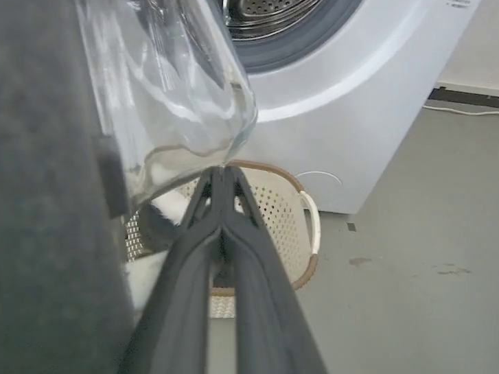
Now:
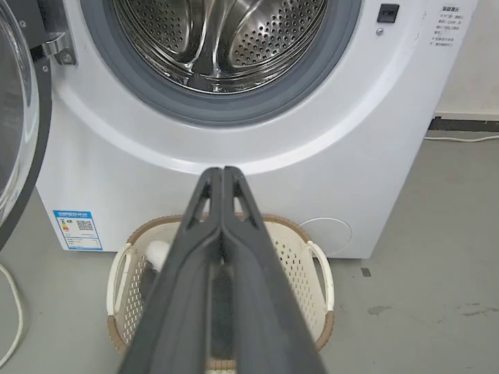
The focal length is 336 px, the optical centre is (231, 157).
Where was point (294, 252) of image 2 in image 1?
[286, 201]
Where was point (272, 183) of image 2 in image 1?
[272, 133]
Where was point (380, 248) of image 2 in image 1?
[368, 206]
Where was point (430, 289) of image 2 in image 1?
[409, 248]
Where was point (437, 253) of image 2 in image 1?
[421, 216]
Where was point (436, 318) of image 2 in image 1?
[411, 273]
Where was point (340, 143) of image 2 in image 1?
[343, 99]
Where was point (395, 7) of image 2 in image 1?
out of view
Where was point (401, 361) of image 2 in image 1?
[374, 308]
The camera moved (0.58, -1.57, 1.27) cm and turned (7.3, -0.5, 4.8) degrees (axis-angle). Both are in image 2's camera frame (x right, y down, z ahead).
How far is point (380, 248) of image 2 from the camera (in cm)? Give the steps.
Match in image 1: (368, 206)
Lens distortion: small
Without the rotation = (368, 206) rotated by (-7.3, 0.5, -4.8) degrees = (380, 239)
Shift in y = 239 - 248 = -9 px, too small to triangulate
Estimated depth ~ 71.4 cm
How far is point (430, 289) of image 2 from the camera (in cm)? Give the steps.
Match in image 1: (409, 248)
Lens distortion: small
Without the rotation = (409, 248) rotated by (-7.3, 0.5, -4.8) degrees = (429, 280)
Shift in y = 280 - 289 = -9 px, too small to triangulate
Estimated depth ~ 63.6 cm
